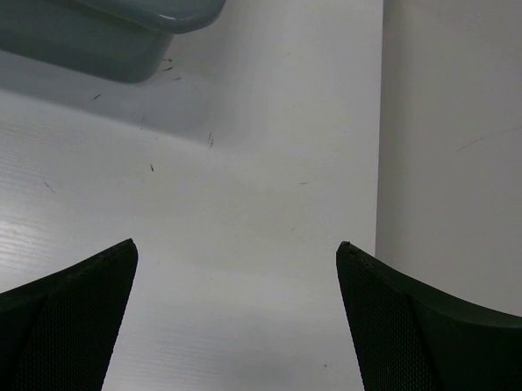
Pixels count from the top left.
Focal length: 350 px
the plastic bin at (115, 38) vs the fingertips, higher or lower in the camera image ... higher
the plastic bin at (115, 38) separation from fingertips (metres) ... 0.223
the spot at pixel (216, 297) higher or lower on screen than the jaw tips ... lower
